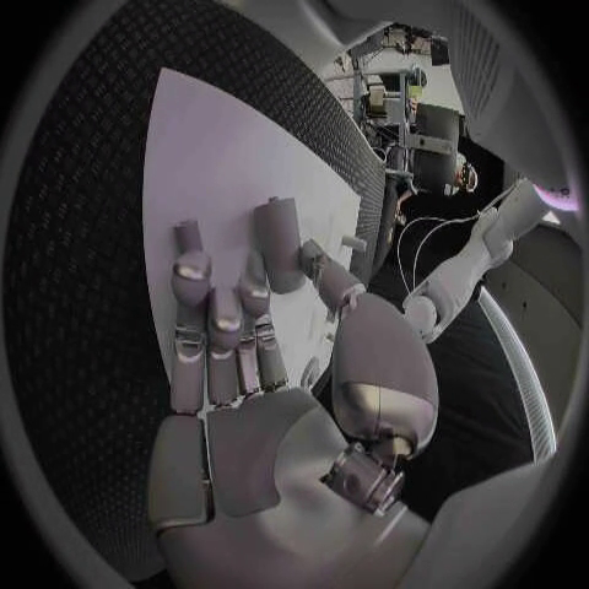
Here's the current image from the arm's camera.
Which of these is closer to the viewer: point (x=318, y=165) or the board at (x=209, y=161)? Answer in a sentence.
Of point (x=318, y=165) and the board at (x=209, y=161), the shallower in depth is the board at (x=209, y=161).

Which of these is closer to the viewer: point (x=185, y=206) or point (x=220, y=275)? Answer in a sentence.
Of point (x=185, y=206) and point (x=220, y=275), the shallower in depth is point (x=185, y=206).

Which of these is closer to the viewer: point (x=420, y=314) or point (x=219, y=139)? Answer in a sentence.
Of point (x=420, y=314) and point (x=219, y=139), the shallower in depth is point (x=219, y=139).

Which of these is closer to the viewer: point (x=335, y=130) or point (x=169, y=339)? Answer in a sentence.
Of point (x=335, y=130) and point (x=169, y=339), the shallower in depth is point (x=169, y=339).

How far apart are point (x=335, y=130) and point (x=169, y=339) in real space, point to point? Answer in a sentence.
In the real scene, point (x=335, y=130) and point (x=169, y=339) are separated by 0.286 meters, point to point.

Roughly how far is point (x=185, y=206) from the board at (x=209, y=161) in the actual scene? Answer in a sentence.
The actual distance between point (x=185, y=206) and the board at (x=209, y=161) is close to 0.029 meters.

